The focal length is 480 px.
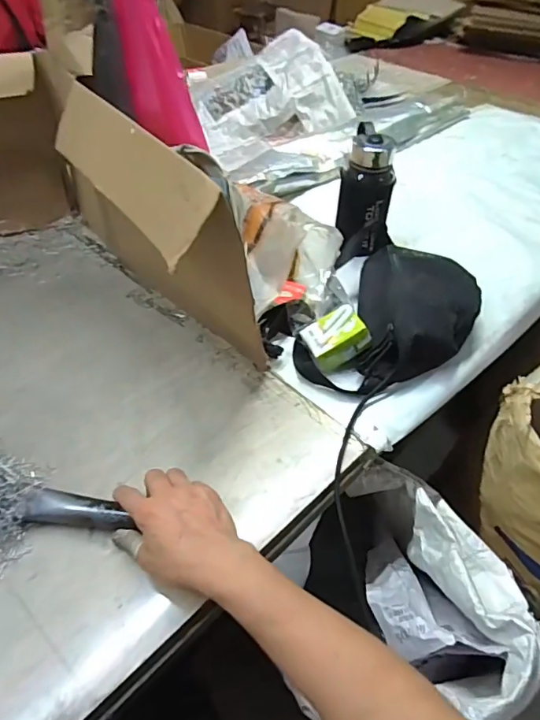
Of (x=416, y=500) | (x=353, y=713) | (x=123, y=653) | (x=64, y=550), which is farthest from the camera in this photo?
(x=416, y=500)

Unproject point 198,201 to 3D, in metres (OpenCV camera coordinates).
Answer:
(-0.064, -0.143, 0.434)

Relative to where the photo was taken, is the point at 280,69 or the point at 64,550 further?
the point at 280,69

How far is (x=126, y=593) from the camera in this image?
437 mm

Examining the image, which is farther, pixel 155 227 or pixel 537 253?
pixel 537 253

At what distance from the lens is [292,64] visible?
1160 mm

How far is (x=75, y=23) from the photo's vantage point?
636 mm

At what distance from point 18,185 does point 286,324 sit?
60.7cm

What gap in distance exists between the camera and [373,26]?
173.0cm

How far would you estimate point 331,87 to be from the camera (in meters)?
1.130

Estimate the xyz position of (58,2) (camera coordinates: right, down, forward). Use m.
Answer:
(-0.274, -0.463, 0.624)

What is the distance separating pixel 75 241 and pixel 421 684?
0.817 meters

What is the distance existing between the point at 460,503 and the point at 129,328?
0.706m

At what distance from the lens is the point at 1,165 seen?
86.8 centimetres

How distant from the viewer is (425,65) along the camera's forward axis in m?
1.658

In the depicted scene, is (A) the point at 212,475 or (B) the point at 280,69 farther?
(B) the point at 280,69

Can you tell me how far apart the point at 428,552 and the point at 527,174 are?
2.875ft

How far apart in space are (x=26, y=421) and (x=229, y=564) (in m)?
0.319

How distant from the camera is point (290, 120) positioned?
3.744ft

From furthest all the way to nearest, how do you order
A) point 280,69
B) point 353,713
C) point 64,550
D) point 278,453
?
point 280,69 → point 278,453 → point 64,550 → point 353,713

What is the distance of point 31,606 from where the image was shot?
0.426m

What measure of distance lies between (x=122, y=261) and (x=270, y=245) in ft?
0.931

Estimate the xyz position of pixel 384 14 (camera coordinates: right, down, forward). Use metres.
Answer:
(0.410, -1.237, 1.727)
